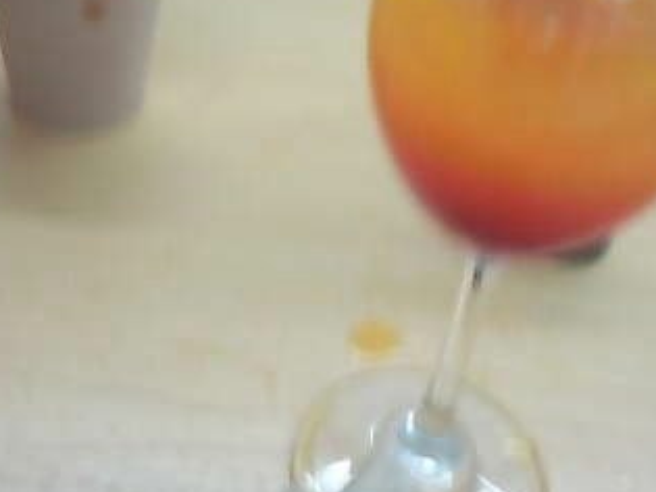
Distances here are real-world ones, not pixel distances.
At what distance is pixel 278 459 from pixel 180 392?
37 mm

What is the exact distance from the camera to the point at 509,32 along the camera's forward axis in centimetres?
15.9

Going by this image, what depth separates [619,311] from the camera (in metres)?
0.350

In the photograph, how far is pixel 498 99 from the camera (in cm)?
16.5

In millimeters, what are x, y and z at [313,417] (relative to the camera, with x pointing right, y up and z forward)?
(-4, -52, 290)

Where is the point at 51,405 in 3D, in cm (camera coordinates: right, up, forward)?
(-7.9, -4.5, 28.4)

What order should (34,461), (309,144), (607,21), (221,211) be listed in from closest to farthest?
(607,21), (34,461), (221,211), (309,144)

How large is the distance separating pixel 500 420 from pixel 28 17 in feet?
0.732

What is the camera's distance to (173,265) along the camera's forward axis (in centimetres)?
33.7

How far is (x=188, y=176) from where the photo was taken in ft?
1.240

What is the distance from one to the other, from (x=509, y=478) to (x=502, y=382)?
41 mm

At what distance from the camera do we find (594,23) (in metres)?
0.156

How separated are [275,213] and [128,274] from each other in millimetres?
64

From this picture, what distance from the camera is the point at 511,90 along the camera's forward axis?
0.163 meters

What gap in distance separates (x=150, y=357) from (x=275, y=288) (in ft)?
0.171

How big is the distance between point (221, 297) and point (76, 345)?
50 millimetres

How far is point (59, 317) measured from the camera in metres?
0.311

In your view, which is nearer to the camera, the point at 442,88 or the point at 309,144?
the point at 442,88

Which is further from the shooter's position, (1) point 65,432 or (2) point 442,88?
(1) point 65,432

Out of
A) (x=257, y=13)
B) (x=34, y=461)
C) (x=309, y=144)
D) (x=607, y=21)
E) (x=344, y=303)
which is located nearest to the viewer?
(x=607, y=21)

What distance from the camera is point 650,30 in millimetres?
159

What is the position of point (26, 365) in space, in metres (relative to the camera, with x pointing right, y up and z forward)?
(-0.090, -0.035, 0.295)

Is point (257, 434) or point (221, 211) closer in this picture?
point (257, 434)
